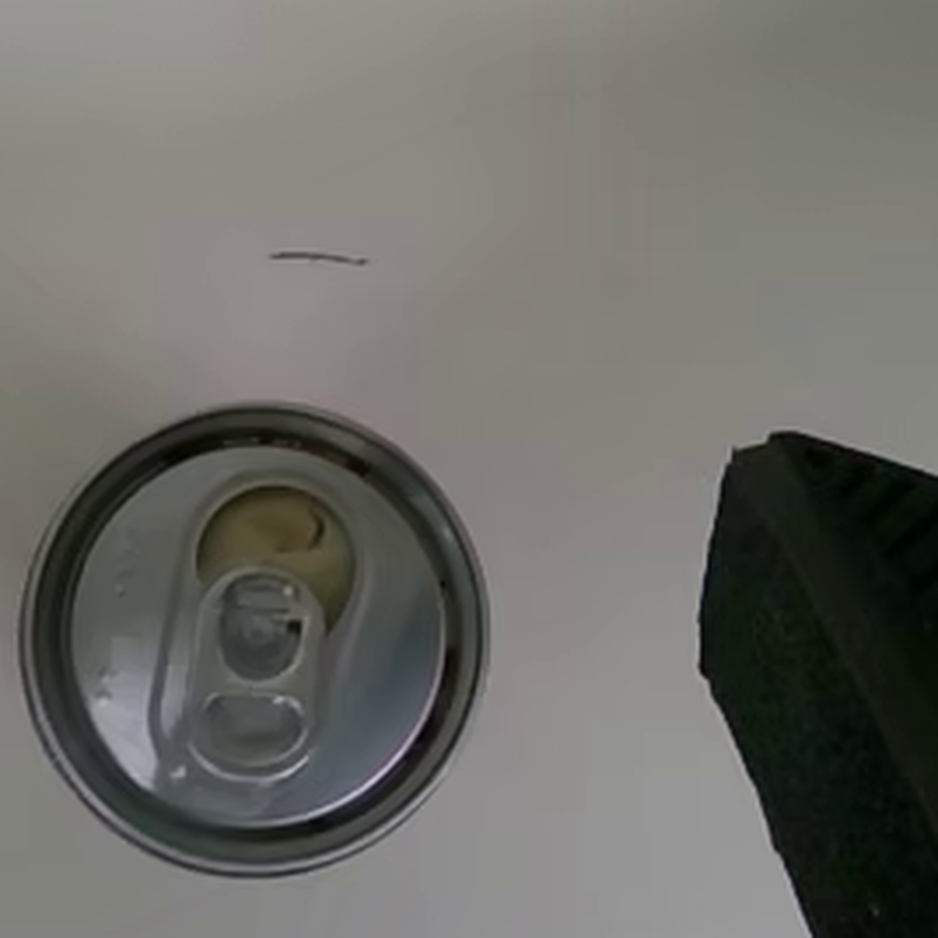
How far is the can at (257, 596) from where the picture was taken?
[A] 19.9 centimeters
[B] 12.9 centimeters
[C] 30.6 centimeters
C
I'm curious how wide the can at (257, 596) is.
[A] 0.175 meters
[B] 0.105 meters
B
